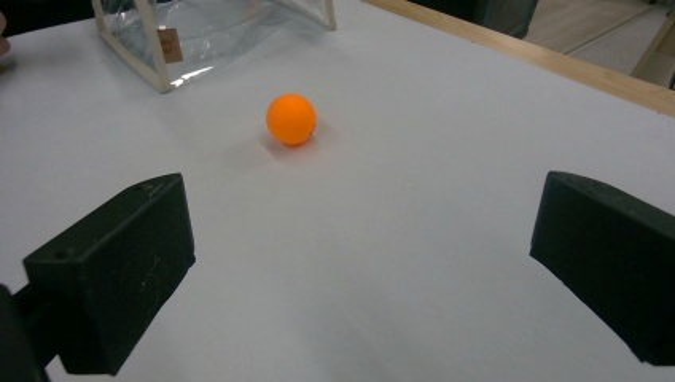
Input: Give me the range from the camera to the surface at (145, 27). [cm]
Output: 31.3 cm
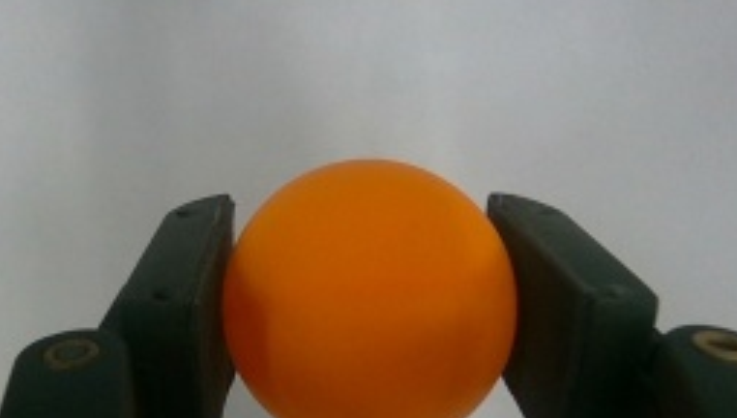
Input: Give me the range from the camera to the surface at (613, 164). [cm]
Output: 18.4 cm
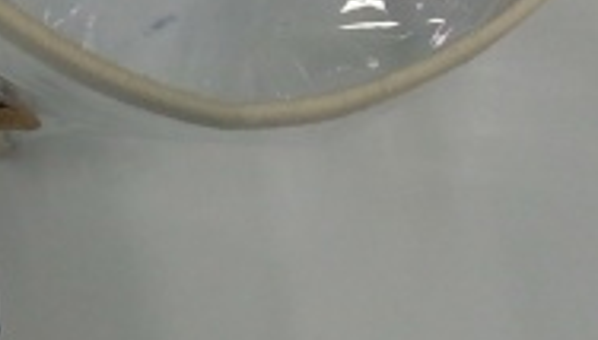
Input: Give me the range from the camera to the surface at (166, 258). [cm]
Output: 30.1 cm
